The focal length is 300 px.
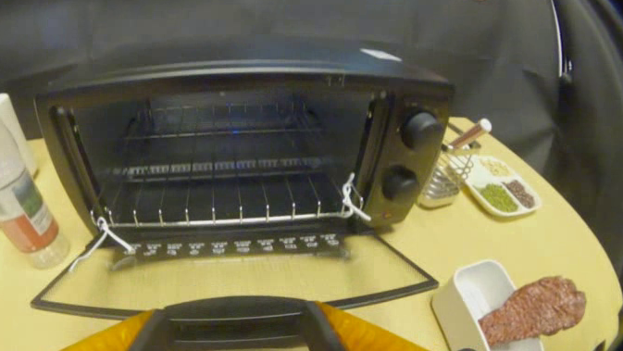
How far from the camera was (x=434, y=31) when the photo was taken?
0.583m

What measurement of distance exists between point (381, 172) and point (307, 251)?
0.117m

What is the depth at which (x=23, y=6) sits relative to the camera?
0.260 m

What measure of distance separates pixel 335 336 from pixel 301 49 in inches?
10.82

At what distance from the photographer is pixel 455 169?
38.3 cm

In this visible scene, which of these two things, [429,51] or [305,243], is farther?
[429,51]

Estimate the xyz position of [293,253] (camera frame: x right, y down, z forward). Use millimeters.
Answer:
(-15, 90, 295)

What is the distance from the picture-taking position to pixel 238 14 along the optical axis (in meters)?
0.453

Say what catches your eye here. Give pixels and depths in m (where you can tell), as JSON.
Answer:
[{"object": "door handle", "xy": [235, 316]}, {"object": "plastic bottle", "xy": [5, 180], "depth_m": 0.154}, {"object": "wire basket", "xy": [444, 176]}, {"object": "small white tray", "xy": [470, 290]}, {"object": "black electric oven", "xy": [243, 147]}]

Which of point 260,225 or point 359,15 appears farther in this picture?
point 359,15

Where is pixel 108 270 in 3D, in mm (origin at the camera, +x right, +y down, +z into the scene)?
(-197, 112, 232)

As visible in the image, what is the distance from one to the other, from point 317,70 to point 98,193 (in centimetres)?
23.3

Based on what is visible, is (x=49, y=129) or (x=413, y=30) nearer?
(x=49, y=129)

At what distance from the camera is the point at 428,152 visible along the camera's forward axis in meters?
0.266

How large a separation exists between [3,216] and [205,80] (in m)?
0.244

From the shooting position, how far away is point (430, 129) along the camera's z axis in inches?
9.54

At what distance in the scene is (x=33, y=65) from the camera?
1.117ft

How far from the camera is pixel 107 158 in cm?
24.8
